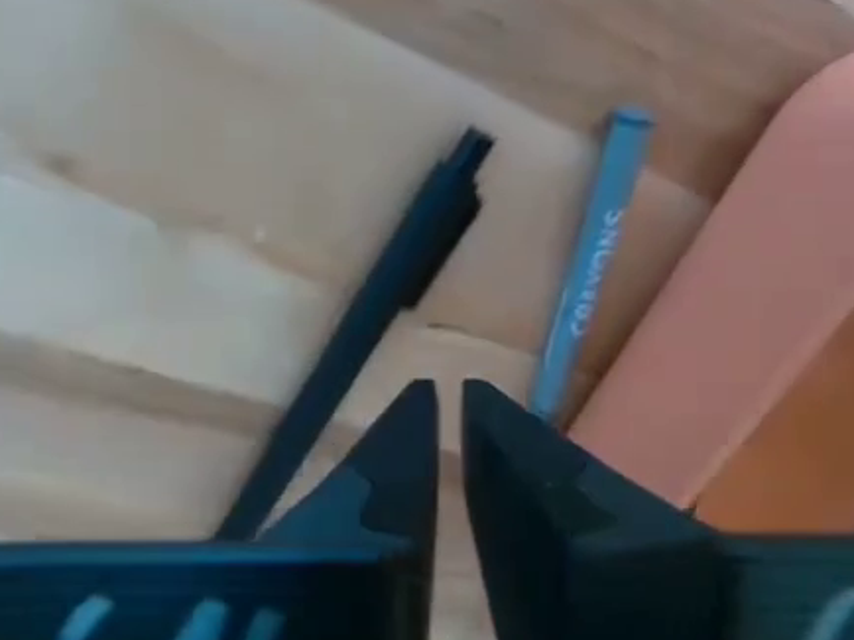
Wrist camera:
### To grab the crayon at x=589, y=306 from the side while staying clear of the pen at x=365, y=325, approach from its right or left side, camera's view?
right

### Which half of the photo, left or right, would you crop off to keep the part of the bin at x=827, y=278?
left

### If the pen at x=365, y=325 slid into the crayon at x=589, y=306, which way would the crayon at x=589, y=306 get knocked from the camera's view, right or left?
right

